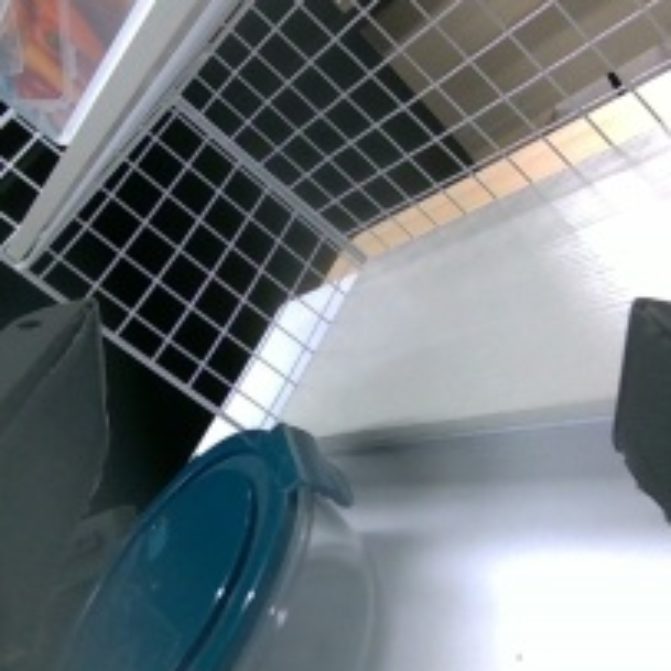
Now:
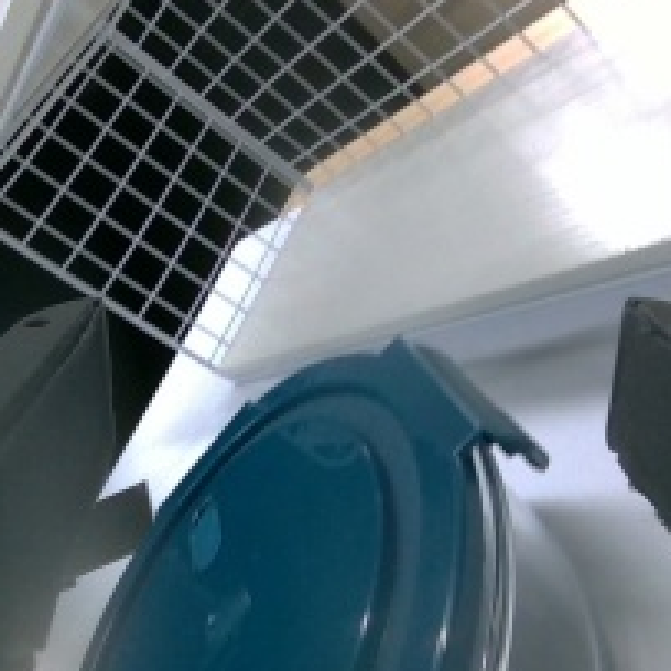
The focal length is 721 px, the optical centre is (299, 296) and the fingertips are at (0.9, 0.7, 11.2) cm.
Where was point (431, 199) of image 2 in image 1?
[497, 290]
